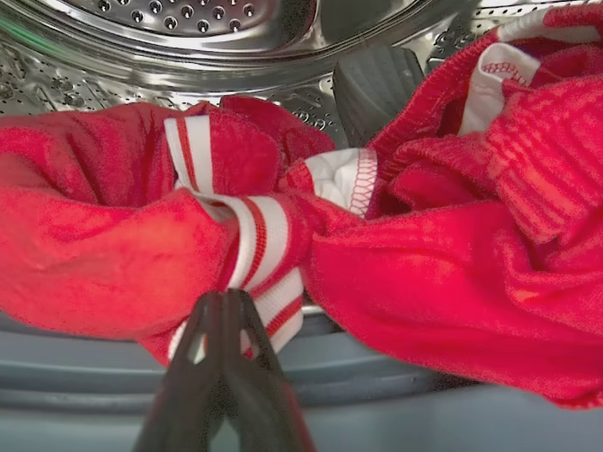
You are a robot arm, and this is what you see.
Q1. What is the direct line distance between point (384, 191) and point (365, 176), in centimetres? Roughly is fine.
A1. 1 centimetre

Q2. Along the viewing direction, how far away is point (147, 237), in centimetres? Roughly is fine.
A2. 7 centimetres

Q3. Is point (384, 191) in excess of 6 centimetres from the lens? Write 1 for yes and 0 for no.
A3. 1

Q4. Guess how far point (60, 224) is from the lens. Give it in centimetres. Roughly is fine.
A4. 7 centimetres

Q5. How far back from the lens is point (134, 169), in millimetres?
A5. 100 millimetres

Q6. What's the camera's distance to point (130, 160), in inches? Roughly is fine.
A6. 4 inches

